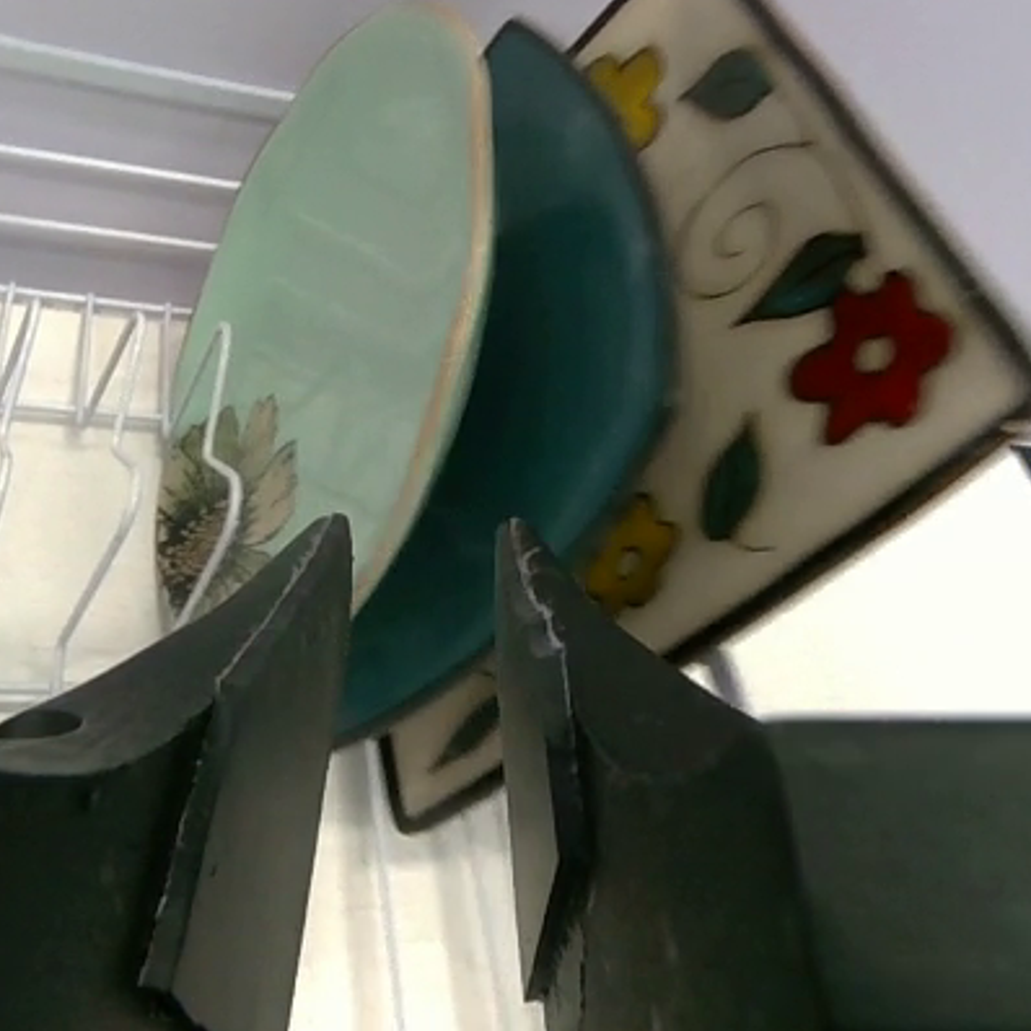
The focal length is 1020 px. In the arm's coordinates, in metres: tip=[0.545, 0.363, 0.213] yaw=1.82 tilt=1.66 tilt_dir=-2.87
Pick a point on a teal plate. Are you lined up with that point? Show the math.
Teal plate: at (568, 405)
Spot straight below the gripper: (236, 943)
Offset right in the picture: about 0.039 m
Offset up in the picture: about 0.067 m
Picture right, in the arm's axes = (cos(yaw), sin(yaw)) = (cos(1.82), sin(1.82)) = (-0.247, 0.969)
Picture up, in the arm's axes = (-sin(yaw), cos(yaw)) = (-0.969, -0.247)
Move = offset right * picture right + offset up * picture up = 0.039 * (-0.247, 0.969) + 0.067 * (-0.969, -0.247) = (-0.075, 0.021) m
New position = tip + move = (0.545, 0.363) + (-0.075, 0.021) = (0.470, 0.384) m
Distance to move = sqrt((-0.075)^2 + 0.021^2) = 0.078 m
Lined up (within 0.02 m)? 0.078 >= 0.02, so no
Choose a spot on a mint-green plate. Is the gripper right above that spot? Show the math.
Mint-green plate: at (348, 275)
Spot straight below the gripper: (236, 943)
Offset right in the picture: about -0.010 m, ignoring height (the point only appears right of the landing spot because of the viewpoint)
Offset up in the picture: about 0.120 m
Picture right, in the arm's axes = (cos(yaw), sin(yaw)) = (cos(1.82), sin(1.82)) = (-0.247, 0.969)
Picture up, in the arm's axes = (-sin(yaw), cos(yaw)) = (-0.969, -0.247)
Move = offset right * picture right + offset up * picture up = -0.010 * (-0.247, 0.969) + 0.120 * (-0.969, -0.247) = (-0.114, -0.039) m
New position = tip + move = (0.545, 0.363) + (-0.114, -0.039) = (0.431, 0.324) m
Distance to move = sqrt((-0.114)^2 + (-0.039)^2) = 0.120 m
Lined up (within 0.02 m)? 0.120 >= 0.02, so no
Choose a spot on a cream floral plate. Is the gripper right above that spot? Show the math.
Cream floral plate: at (856, 371)
Spot straight below the gripper: (236, 943)
Offset right in the picture: about 0.100 m
Offset up in the picture: about 0.075 m
Picture right, in the arm's axes = (cos(yaw), sin(yaw)) = (cos(1.82), sin(1.82)) = (-0.247, 0.969)
Picture up, in the arm's axes = (-sin(yaw), cos(yaw)) = (-0.969, -0.247)
Move = offset right * picture right + offset up * picture up = 0.100 * (-0.247, 0.969) + 0.075 * (-0.969, -0.247) = (-0.097, 0.078) m
New position = tip + move = (0.545, 0.363) + (-0.097, 0.078) = (0.448, 0.441) m
Distance to move = sqrt((-0.097)^2 + 0.078^2) = 0.124 m
Lined up (within 0.02 m)? 0.124 >= 0.02, so no
